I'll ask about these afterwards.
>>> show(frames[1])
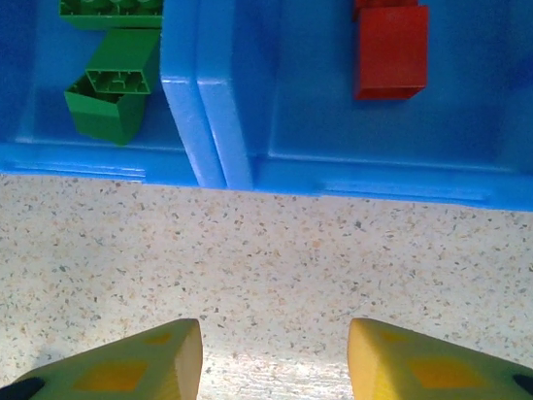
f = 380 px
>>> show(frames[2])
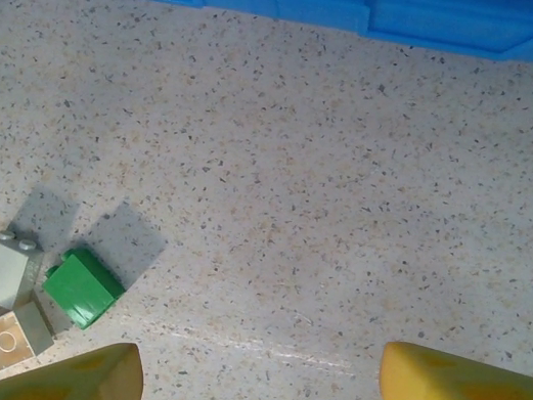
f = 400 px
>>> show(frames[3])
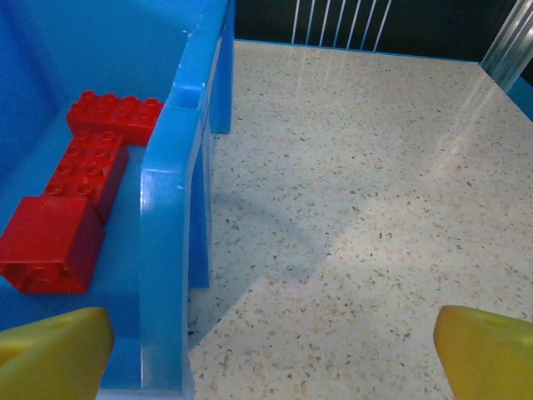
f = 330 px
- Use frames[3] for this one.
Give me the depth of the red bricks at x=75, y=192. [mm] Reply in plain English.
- Roughly 167 mm.
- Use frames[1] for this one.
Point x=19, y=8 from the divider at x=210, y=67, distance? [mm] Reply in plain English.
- The distance is about 173 mm.
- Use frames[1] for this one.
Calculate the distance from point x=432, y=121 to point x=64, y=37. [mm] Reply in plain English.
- Around 224 mm, point to point.
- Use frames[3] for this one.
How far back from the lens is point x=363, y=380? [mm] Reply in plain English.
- Estimated at 153 mm.
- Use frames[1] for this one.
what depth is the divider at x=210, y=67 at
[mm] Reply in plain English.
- Close to 113 mm.
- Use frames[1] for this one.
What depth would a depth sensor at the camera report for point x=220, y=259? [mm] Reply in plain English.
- Maybe 233 mm.
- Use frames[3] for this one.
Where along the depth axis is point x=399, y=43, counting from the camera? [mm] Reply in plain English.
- The depth is 422 mm.
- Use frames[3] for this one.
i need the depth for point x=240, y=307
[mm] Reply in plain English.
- 171 mm or so.
